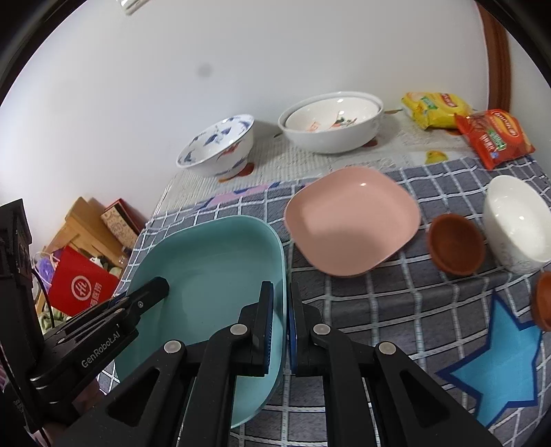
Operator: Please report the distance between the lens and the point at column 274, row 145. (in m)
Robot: 0.440 m.
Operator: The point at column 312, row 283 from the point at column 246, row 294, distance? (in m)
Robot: 0.088 m.
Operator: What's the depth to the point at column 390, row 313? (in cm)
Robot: 16.6 cm.
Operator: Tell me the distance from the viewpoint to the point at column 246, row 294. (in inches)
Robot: 5.9 in.
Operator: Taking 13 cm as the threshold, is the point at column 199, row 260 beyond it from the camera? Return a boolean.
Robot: True
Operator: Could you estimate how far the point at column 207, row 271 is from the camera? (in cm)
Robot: 17.3 cm.
